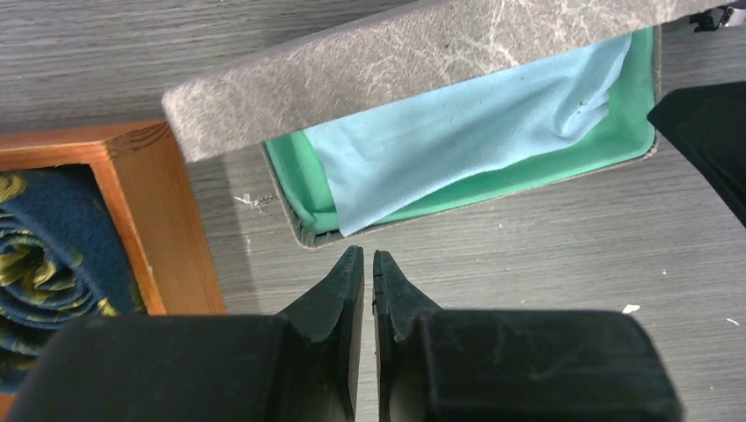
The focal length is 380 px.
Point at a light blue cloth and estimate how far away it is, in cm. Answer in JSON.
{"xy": [451, 134], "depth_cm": 16.1}
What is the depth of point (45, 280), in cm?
14.7
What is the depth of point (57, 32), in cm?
14.9
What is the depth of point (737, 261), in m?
0.203
